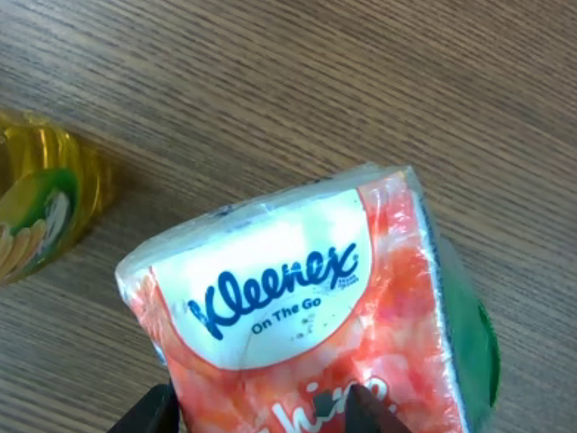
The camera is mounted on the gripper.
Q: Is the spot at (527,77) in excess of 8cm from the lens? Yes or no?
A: Yes.
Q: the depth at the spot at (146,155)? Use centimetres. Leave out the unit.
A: 18.0
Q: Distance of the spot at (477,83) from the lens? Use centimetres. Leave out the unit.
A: 18.7
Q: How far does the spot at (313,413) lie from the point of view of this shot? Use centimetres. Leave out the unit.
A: 8.8
